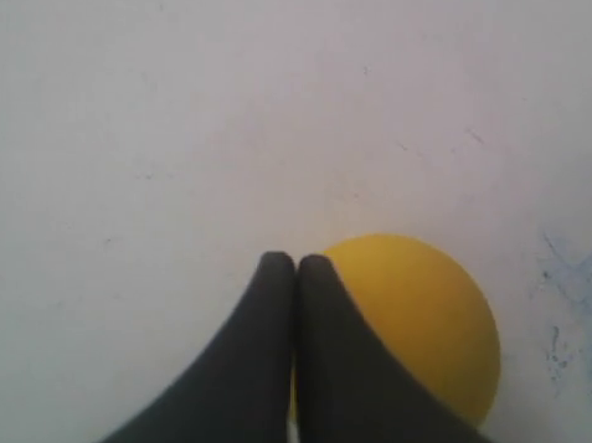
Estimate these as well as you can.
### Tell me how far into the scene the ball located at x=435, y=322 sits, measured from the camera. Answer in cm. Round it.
15 centimeters

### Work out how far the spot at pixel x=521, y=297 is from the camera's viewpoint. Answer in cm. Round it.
21 centimeters

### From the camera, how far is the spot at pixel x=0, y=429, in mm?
193 millimeters

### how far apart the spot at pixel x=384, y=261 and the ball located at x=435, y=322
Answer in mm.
19 millimeters

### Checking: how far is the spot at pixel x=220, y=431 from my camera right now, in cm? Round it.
7 centimeters

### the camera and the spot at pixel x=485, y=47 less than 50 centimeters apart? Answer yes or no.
Yes

